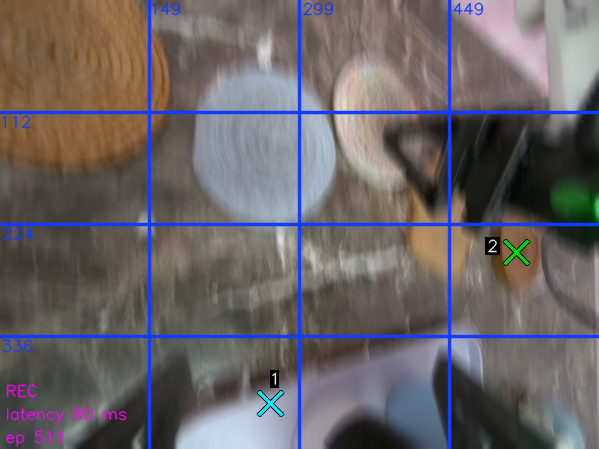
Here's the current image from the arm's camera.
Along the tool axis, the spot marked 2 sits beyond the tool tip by 21 cm.
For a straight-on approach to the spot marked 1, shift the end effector 3 cm left and 9 cm down.
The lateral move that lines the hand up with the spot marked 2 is 28 cm right.
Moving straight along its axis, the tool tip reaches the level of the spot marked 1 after 4 cm.
